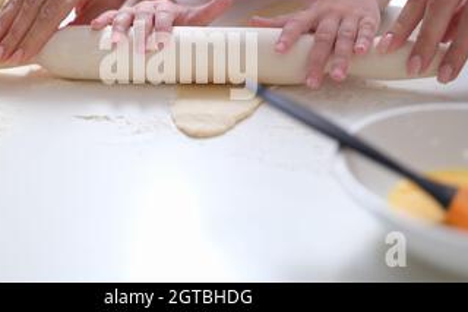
The dough scrap at (209, 110) is how far from the camera (mm)?
Answer: I'd estimate 756 mm.
In this picture, how far from the camera is the white rolling pin at (185, 57) (mm)?
Answer: Somewhere near 792 mm.
Could you estimate how far point (141, 128) is from the camera (mm)?
Answer: Roughly 743 mm.
Can you measure the white rolling pin at (185, 57) to the dough scrap at (209, 110) (mm)?
Answer: Around 58 mm.
Report the depth difference of point (165, 163) with respect to point (464, 207). Measure in mm.
Answer: Approximately 135 mm.
